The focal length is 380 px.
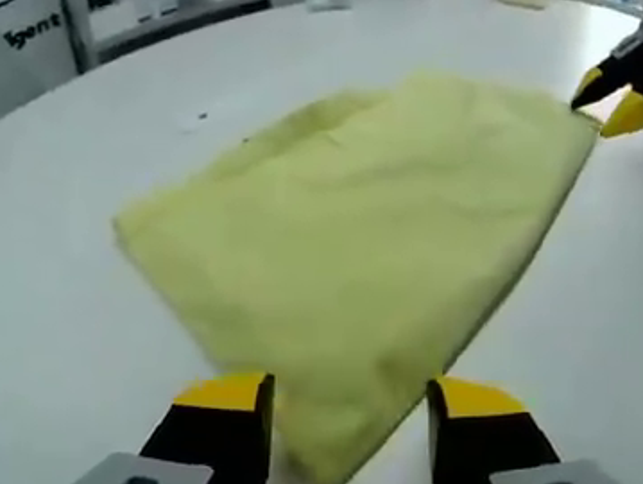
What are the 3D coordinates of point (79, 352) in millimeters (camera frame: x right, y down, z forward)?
(-128, 60, 166)

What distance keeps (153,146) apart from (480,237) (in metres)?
0.296

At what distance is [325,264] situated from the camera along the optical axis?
0.610 feet

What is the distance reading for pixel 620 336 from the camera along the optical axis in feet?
0.449

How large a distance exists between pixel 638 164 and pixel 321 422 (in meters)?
0.318

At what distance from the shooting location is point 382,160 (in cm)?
25.9

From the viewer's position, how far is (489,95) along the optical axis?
0.320 m

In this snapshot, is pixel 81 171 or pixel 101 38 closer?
pixel 81 171

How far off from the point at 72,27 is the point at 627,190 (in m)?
2.620

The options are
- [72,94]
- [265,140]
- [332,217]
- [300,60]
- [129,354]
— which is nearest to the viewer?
[129,354]

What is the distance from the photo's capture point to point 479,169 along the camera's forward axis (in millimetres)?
233

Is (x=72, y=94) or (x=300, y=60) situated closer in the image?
(x=300, y=60)

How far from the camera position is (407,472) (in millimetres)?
117

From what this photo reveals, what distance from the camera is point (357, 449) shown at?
12.2 centimetres

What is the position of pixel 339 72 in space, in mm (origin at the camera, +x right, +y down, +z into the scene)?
(20, -204, 429)

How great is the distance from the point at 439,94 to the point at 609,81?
0.171 metres

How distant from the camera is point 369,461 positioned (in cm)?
12.3

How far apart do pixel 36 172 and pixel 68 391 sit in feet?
0.996

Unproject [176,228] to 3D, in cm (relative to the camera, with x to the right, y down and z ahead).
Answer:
(-8.9, -0.7, 22.2)

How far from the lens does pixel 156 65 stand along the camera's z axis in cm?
59.1

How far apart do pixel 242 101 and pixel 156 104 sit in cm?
12.8

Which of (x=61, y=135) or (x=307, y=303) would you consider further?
(x=61, y=135)

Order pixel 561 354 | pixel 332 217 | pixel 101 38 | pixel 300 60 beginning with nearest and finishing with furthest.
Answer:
1. pixel 561 354
2. pixel 332 217
3. pixel 300 60
4. pixel 101 38
